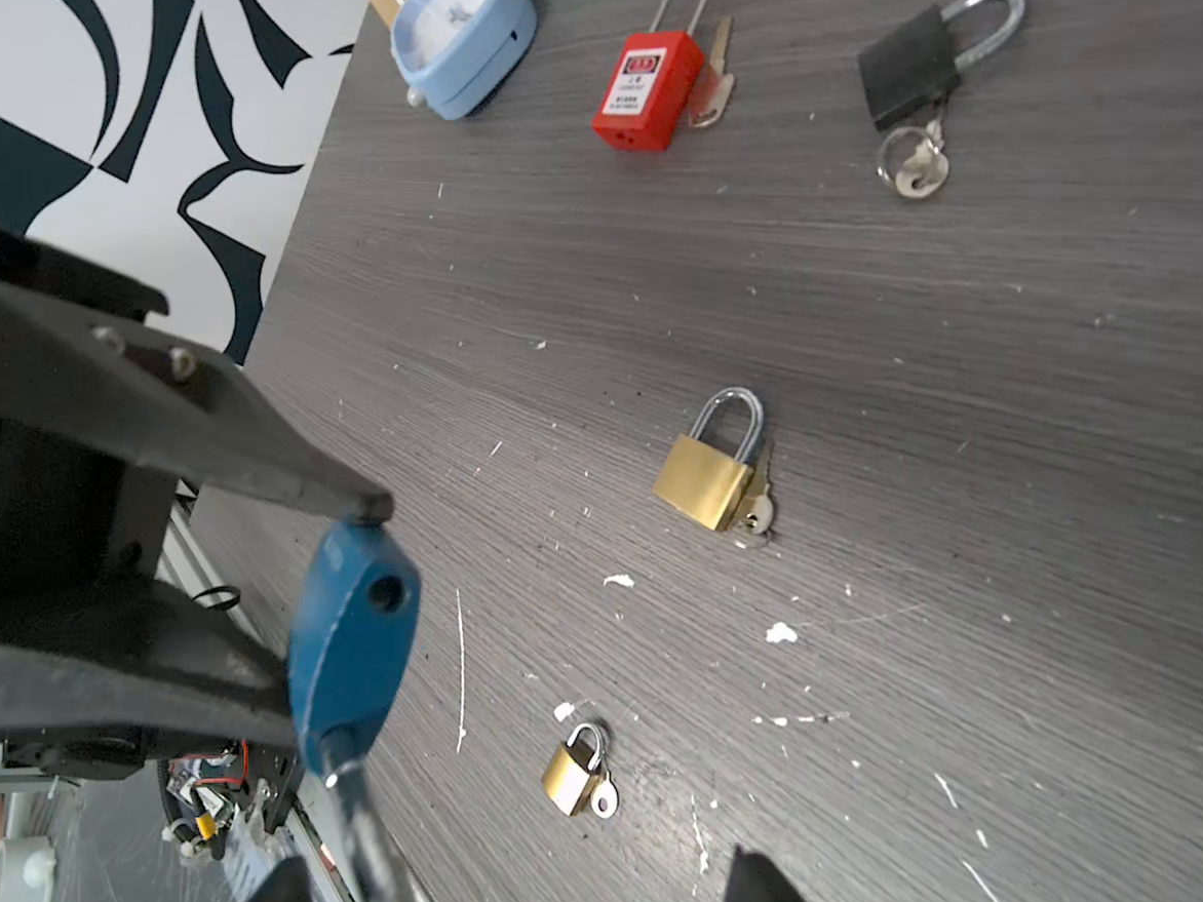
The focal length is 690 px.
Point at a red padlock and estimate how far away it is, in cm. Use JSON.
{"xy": [661, 60], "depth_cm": 32.5}
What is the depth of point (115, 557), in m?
0.175
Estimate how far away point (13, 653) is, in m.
0.127
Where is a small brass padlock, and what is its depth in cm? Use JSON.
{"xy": [702, 482], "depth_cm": 27.3}
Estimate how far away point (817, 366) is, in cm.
26.0
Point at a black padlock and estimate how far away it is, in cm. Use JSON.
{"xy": [914, 64], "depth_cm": 24.7}
